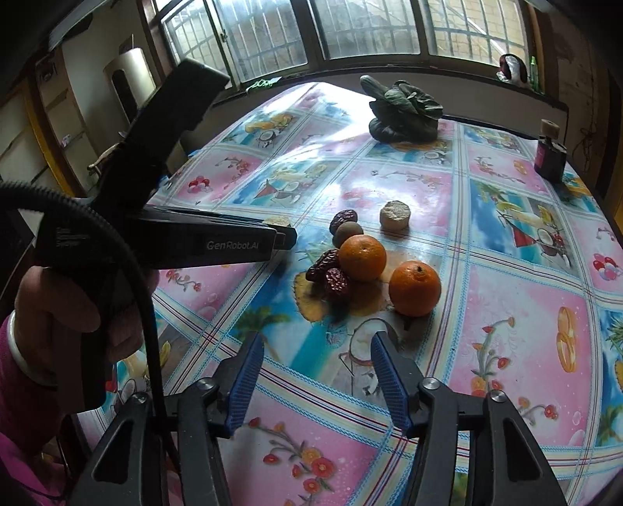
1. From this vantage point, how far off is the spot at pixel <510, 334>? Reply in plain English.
The distance from the camera to the spot at pixel <510, 334> is 11.7 cm.
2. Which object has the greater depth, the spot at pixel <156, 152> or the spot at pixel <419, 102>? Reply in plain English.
Of the spot at pixel <156, 152> and the spot at pixel <419, 102>, the one farther from the camera is the spot at pixel <419, 102>.
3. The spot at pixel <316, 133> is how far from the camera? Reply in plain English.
The spot at pixel <316, 133> is at a depth of 39.4 cm.
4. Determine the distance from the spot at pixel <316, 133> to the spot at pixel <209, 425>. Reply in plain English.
The spot at pixel <209, 425> lies at a distance from the spot at pixel <316, 133> of about 46.2 cm.
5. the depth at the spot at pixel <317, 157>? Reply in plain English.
The spot at pixel <317, 157> has a depth from the camera of 33.9 cm.
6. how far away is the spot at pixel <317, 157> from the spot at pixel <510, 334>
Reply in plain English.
The estimated distance from the spot at pixel <317, 157> to the spot at pixel <510, 334> is 33.9 cm.
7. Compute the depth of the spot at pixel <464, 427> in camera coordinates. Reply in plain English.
The camera sees the spot at pixel <464, 427> at a depth of 6.0 cm.
